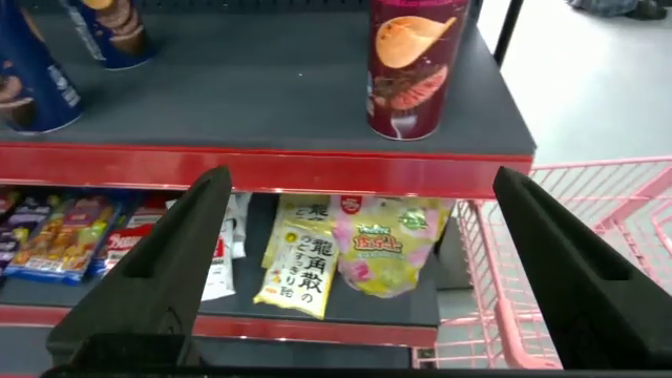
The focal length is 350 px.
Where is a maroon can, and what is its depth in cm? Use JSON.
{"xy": [415, 63], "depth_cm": 23.9}
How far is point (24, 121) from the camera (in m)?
0.305
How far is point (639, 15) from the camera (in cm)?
263.6
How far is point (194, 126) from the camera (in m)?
0.318
